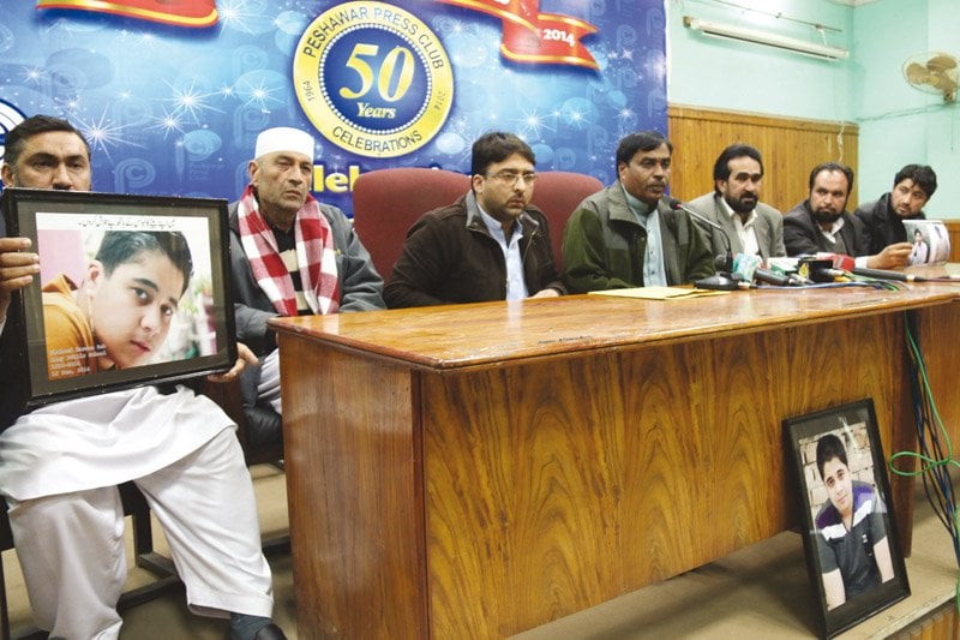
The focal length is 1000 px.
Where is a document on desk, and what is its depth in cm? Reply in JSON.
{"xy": [659, 293], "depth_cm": 266.6}
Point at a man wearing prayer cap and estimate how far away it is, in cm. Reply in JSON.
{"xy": [289, 257], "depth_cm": 307.1}
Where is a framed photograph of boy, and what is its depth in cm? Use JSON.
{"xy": [846, 514], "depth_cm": 250.4}
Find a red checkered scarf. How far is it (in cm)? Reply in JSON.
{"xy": [305, 250], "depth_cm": 306.9}
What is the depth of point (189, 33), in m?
4.09
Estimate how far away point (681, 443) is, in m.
2.29
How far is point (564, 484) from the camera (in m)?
2.11
